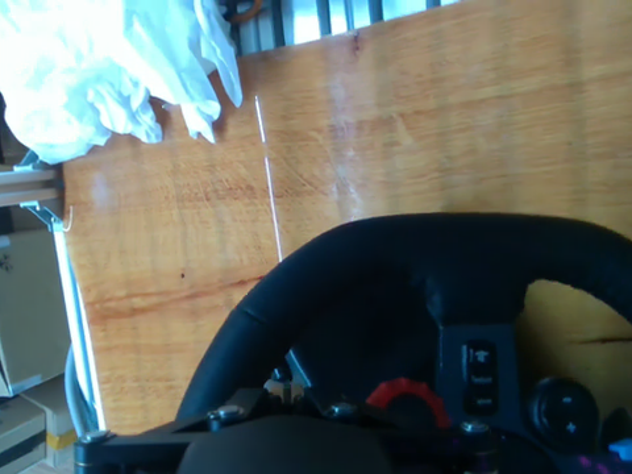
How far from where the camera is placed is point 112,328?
1.903 feet

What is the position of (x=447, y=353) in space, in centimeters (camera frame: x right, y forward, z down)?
(5.8, 26.6, 5.1)

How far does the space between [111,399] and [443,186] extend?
1.324 ft

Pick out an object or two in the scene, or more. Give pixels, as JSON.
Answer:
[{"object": "red hub button", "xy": [398, 394]}]

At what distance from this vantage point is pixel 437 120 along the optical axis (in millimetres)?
398

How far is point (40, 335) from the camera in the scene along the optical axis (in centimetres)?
149.8

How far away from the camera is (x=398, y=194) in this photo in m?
0.420

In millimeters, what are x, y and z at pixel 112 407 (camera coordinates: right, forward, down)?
(-206, 599, 173)

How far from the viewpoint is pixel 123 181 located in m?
0.540

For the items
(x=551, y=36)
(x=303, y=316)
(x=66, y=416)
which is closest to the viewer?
(x=303, y=316)

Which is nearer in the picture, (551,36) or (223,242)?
(551,36)

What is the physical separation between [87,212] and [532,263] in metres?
0.437

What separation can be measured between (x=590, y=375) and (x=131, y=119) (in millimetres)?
391

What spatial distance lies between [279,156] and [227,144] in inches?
1.98

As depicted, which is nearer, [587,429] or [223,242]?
[587,429]

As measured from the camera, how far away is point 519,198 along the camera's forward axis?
1.254 feet

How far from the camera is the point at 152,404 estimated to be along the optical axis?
1.875ft

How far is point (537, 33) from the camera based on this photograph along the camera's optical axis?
36.1 centimetres
